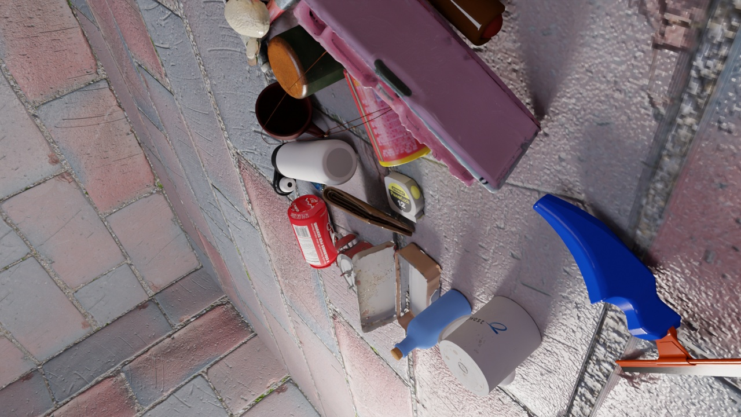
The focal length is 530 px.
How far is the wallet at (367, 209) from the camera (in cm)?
79.2
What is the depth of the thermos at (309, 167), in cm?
88.3
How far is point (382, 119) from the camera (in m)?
0.568
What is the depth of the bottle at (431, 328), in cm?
75.7
